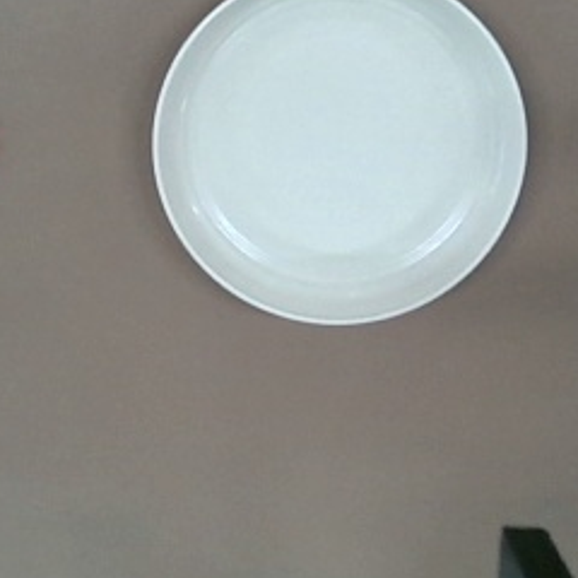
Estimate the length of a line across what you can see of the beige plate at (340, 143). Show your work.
Real span ≈ 19.8 cm
Edge pixels: (152, 143), (526, 143)
Span in the image = 526 − 152 = 374 px
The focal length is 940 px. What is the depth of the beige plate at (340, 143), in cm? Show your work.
Distance = focal length × real span ÷ span in the image = 940 × 19.8 ÷ 374 = 49.8 cm
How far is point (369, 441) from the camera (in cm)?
57.6
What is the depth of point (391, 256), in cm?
53.3
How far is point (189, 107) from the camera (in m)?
0.50
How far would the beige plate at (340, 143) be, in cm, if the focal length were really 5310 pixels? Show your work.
Distance = focal length × real span ÷ span in the image = 5310 × 19.8 ÷ 374 = 281.1 cm
